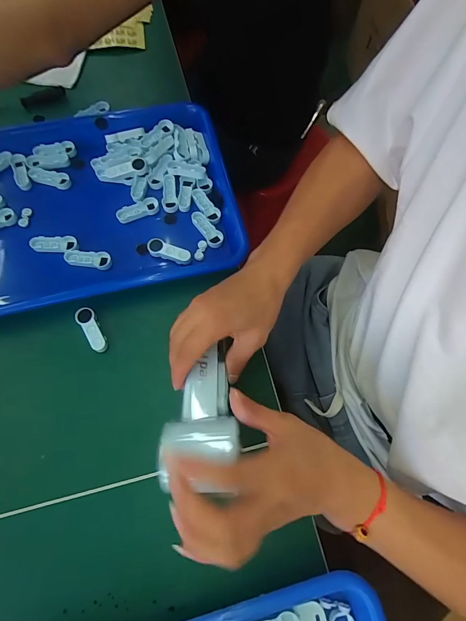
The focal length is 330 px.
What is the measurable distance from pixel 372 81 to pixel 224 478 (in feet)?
1.032

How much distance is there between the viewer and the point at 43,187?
397mm

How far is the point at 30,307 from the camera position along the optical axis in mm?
322

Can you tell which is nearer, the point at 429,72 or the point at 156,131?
the point at 429,72

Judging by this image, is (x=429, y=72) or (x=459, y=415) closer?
(x=459, y=415)

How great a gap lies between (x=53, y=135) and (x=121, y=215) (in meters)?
0.137

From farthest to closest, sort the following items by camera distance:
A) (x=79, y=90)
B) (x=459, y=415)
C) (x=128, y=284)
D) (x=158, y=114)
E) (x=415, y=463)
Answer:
(x=79, y=90), (x=158, y=114), (x=128, y=284), (x=415, y=463), (x=459, y=415)

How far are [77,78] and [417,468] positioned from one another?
594mm

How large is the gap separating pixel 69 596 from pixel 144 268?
0.303m

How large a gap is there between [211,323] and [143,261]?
0.146 metres

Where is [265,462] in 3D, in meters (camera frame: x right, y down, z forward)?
(0.021, 0.099, 0.215)

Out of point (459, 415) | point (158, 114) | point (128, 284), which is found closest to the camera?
point (459, 415)

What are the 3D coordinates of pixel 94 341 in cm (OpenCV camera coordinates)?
(-14.1, 3.1, 33.3)

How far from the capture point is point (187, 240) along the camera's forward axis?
1.250 feet

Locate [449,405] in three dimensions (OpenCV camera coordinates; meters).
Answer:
(0.143, 0.063, 0.216)

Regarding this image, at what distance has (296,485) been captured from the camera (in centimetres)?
21.9

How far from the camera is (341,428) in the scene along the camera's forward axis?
1.233 ft

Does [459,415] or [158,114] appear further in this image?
[158,114]

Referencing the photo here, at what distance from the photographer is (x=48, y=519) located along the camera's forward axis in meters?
0.304

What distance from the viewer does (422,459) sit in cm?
24.0

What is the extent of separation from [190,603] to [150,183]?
1.400ft

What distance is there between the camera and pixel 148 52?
0.497 meters

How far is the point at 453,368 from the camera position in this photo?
21.5 cm
